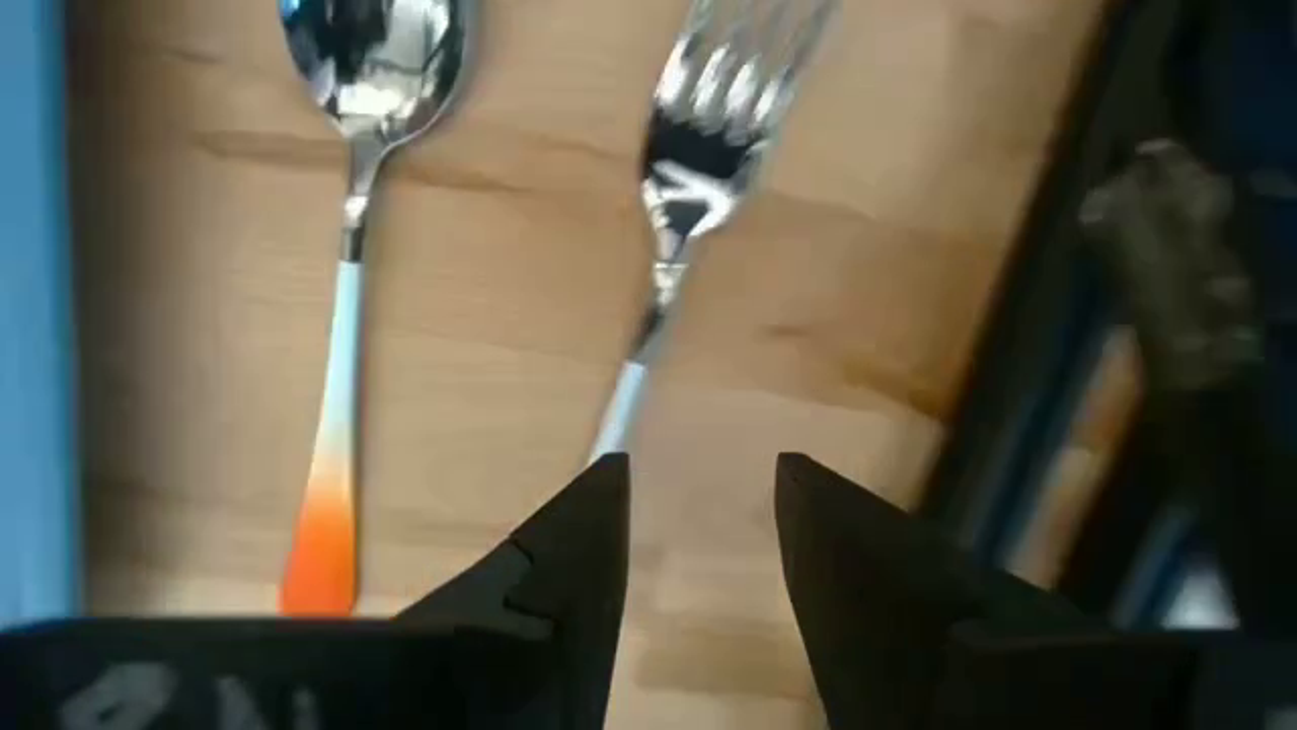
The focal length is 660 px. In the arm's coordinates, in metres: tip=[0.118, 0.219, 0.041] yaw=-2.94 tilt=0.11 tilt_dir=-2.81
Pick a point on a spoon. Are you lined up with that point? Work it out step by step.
Spoon: at (357, 264)
Where the gripper would land: (665, 358)
Gap right in the image ≈ -0.072 m
Gap up in the image ≈ 0.026 m
Image right, in the arm's axes = (cos(yaw), sin(yaw)) = (cos(-2.94), sin(-2.94)) = (-0.980, -0.200)
Image up, in the arm's axes = (-sin(yaw), cos(yaw)) = (0.200, -0.980)
Move = gap right × image right + gap up × image up = -0.072 × (-0.980, -0.200) + 0.026 × (0.200, -0.980) = (0.076, -0.011) m
Goal = tip + move = (0.118, 0.219) + (0.076, -0.011) = (0.194, 0.208) m
Length of the move = √(0.076² + (-0.011)²) = 0.077 m
Lined up (within 0.02 m)? 0.077 ≥ 0.02, so no
